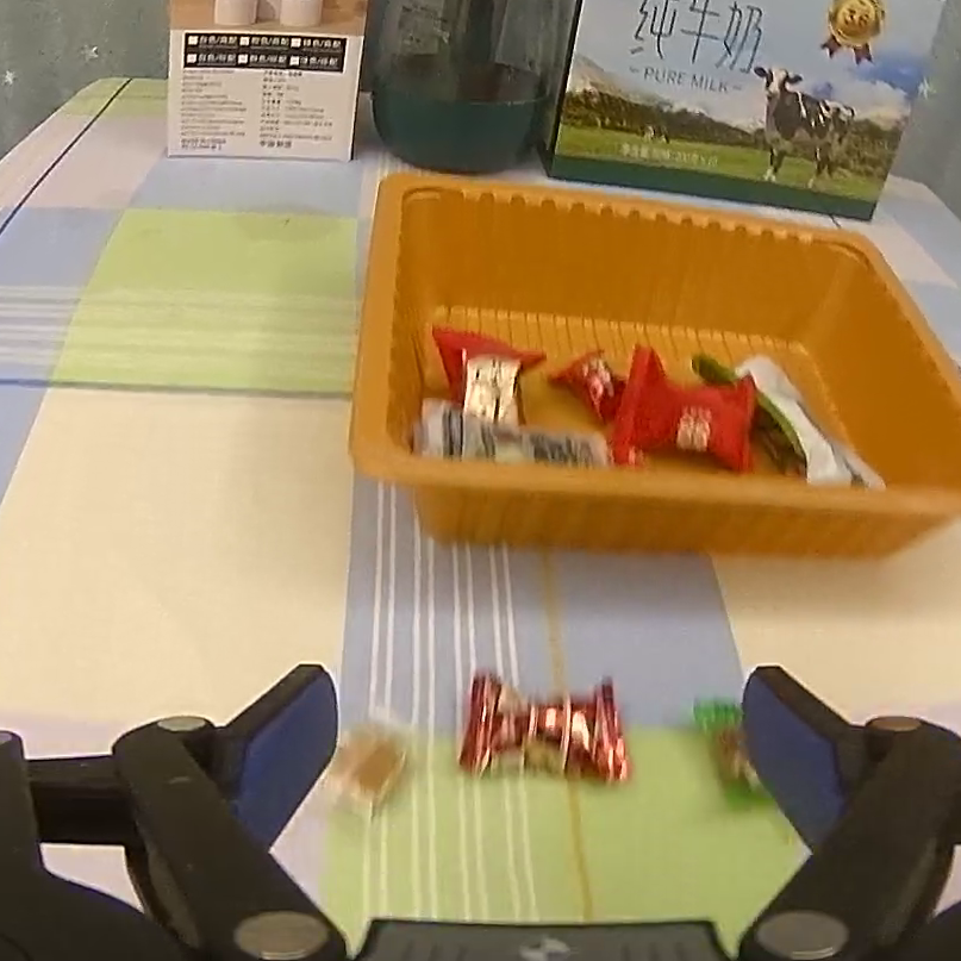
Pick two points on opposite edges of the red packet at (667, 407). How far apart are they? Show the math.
Physical size ≈ 6.1 cm
Opposite edges: (621, 403), (752, 417)
Size in pixels = sqrt((752 - 621)^2 + (417 - 403)^2) = 132 px
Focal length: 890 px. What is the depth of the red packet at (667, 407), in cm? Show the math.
Depth = focal length * physical size / size in pixels = 890 * 6.1 / 132 = 41.1 cm
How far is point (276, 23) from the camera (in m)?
0.51
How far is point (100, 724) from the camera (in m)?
0.26
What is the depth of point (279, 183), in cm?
54.9
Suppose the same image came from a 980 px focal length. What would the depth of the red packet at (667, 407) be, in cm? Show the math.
Depth = focal length * physical size / size in pixels = 980 * 6.1 / 132 = 45.3 cm
